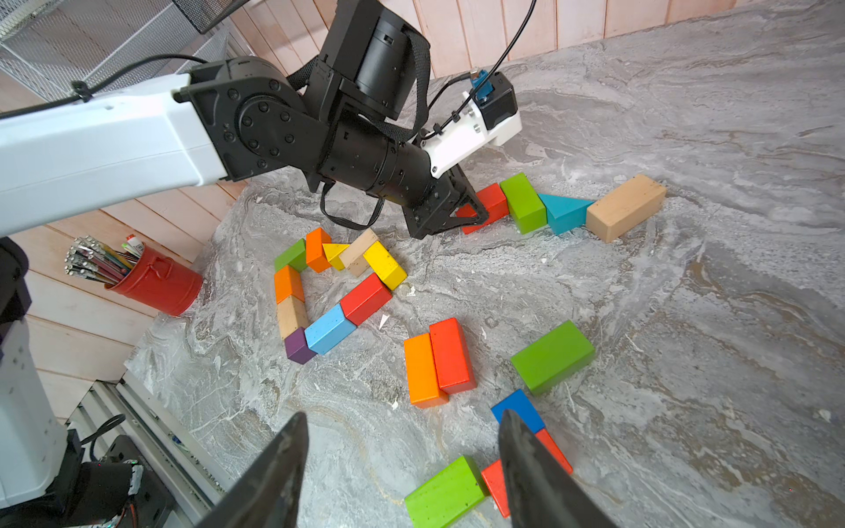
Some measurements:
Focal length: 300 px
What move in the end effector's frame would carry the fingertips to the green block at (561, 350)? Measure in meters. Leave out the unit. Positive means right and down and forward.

+0.13, +0.09, +0.13

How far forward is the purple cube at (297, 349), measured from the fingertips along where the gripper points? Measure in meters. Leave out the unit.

0.22

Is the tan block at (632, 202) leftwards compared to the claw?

no

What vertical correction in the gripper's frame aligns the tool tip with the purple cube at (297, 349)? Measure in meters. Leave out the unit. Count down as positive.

+0.17

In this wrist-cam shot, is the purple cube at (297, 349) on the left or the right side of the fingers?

left

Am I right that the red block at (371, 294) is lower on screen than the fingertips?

no

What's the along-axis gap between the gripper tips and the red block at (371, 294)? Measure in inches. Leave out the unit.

10

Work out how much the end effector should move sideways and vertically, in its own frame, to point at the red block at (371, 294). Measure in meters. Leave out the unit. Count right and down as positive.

-0.05, +0.11

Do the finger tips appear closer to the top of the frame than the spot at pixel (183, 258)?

no

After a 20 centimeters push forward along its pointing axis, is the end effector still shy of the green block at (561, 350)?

no

